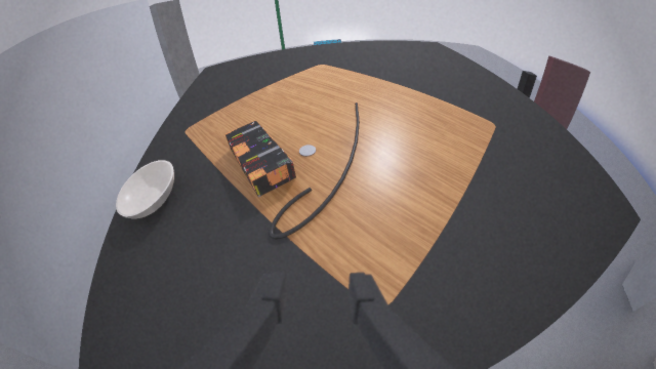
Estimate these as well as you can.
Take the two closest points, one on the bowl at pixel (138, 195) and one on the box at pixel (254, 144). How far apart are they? 0.09 metres
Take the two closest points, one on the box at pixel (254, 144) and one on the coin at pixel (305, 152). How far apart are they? 0.03 metres
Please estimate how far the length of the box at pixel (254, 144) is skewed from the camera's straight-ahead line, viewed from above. 30 degrees
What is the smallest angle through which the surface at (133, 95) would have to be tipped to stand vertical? 0 degrees
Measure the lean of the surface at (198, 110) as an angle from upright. 90 degrees
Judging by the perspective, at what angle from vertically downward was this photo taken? 43 degrees
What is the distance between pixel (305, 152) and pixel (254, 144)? 0.07 metres
